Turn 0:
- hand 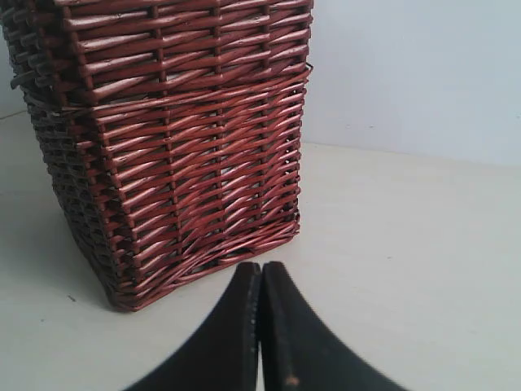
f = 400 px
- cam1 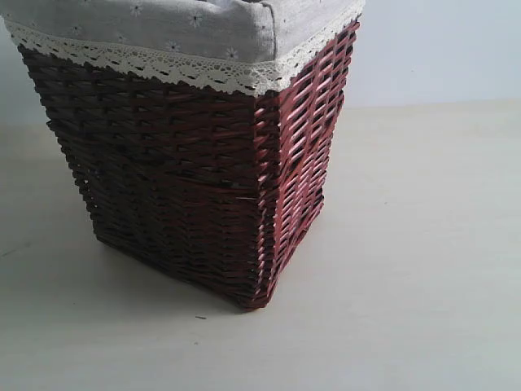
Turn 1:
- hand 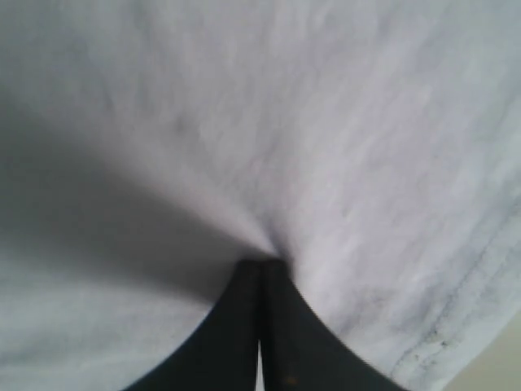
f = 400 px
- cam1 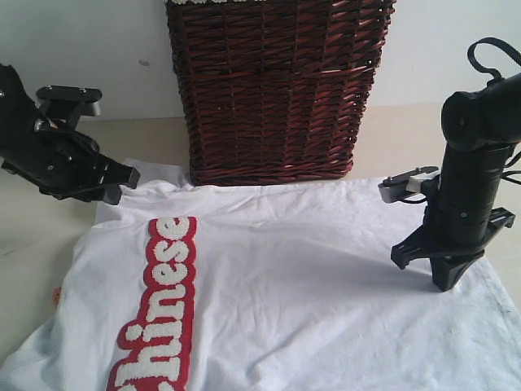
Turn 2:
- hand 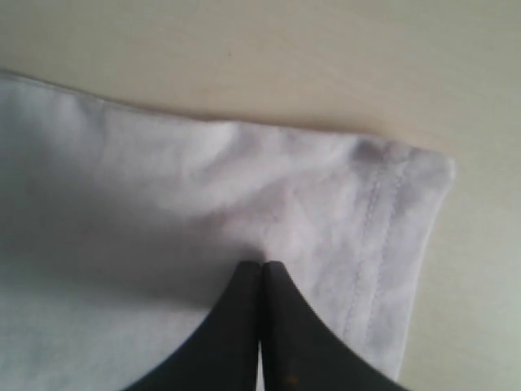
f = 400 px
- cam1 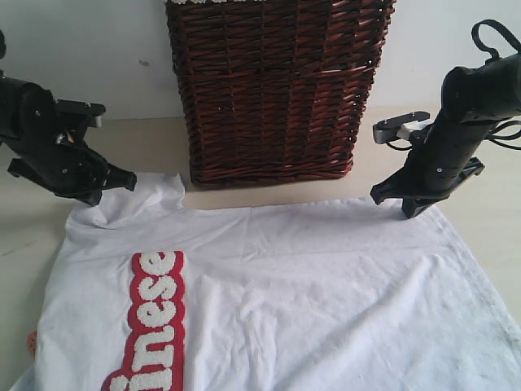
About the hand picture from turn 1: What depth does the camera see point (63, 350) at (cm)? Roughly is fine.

Approximately 12 centimeters.

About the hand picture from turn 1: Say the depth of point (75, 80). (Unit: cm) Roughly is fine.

Its depth is about 8 centimeters.

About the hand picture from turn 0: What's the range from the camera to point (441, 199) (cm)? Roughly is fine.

The camera is 55 centimeters from point (441, 199).

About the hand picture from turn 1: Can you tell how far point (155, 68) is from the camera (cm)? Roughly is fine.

Approximately 8 centimeters.

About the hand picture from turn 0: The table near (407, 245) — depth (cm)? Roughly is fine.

Roughly 46 centimeters from the viewpoint.

